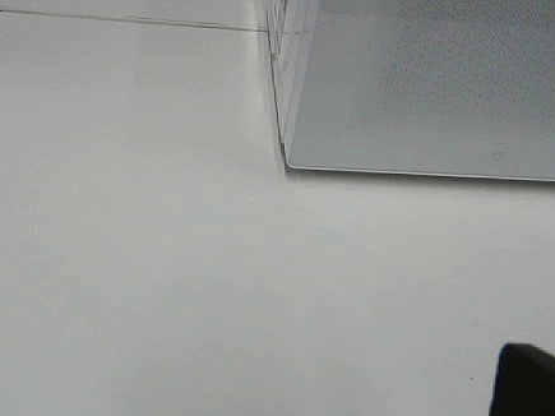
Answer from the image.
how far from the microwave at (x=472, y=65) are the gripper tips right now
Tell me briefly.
Looks like 36.9 centimeters.

